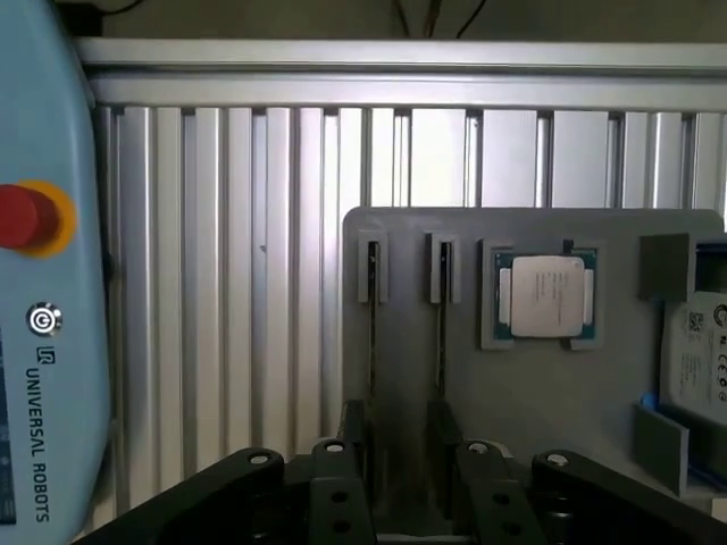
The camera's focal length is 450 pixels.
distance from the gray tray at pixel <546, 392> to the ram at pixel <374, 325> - 10.3 cm.
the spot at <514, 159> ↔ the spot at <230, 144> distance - 16.2 cm.
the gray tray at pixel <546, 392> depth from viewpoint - 24.6 cm.
